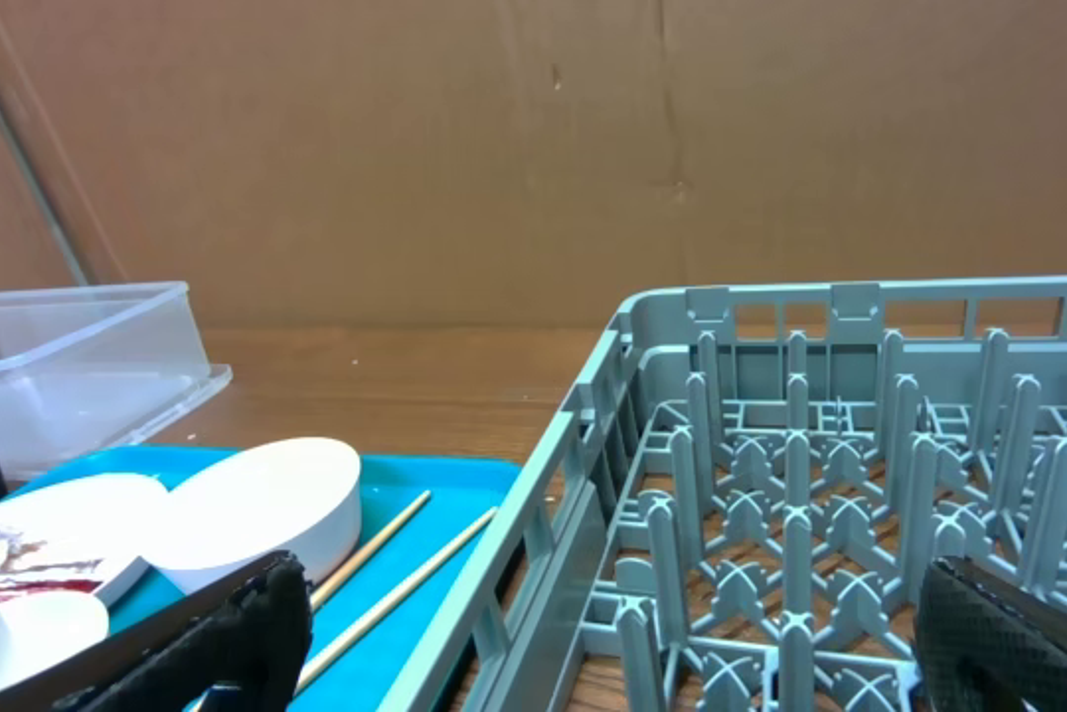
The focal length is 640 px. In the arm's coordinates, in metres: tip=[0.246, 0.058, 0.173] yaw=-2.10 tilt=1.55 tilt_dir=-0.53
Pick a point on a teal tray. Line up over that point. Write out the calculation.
Teal tray: at (469, 483)
Spot straight below the gripper: below the image
Offset right in the image ~ -0.120 m
Offset up in the image ~ 0.281 m
Image right, in the arm's axes = (cos(yaw), sin(yaw)) = (cos(-2.10), sin(-2.10)) = (-0.505, -0.863)
Image up, in the arm's axes = (-sin(yaw), cos(yaw)) = (0.863, -0.505)
Move = offset right * image right + offset up * image up = -0.120 * (-0.505, -0.863) + 0.281 * (0.863, -0.505) = (0.303, -0.038) m
Goal = tip + move = (0.246, 0.058) + (0.303, -0.038) = (0.549, 0.020) m
Length of the move = sqrt(0.303**2 + (-0.038)**2) = 0.305 m
Already lined up (within 0.02 m)? 0.305 >= 0.02, so no
